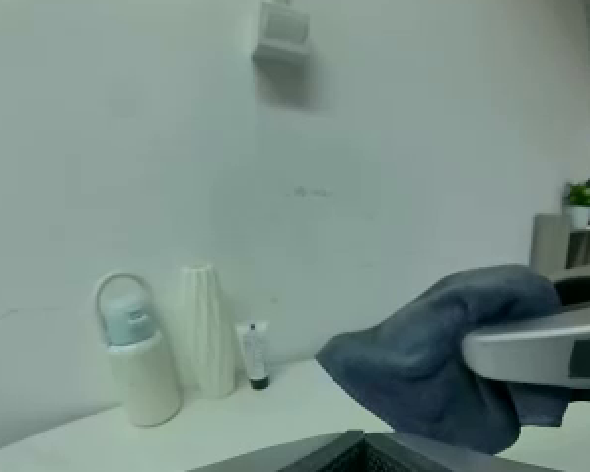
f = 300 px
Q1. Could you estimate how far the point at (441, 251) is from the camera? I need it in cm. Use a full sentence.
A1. As far as I can tell, the point at (441, 251) is 68.9 centimetres from the camera.

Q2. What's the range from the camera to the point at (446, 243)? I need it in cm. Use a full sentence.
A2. The photo places the point at (446, 243) at a depth of 69.6 centimetres.

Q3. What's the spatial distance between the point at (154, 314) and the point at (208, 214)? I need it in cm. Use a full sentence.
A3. The estimated distance from the point at (208, 214) to the point at (154, 314) is 17.1 centimetres.

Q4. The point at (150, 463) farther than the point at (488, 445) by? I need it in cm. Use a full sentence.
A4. The camera's distance to the point at (150, 463) is greater than its distance to the point at (488, 445) by 19.2 centimetres.

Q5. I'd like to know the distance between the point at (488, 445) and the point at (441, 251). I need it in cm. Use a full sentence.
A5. The point at (488, 445) and the point at (441, 251) sit about 63.8 centimetres from each other.

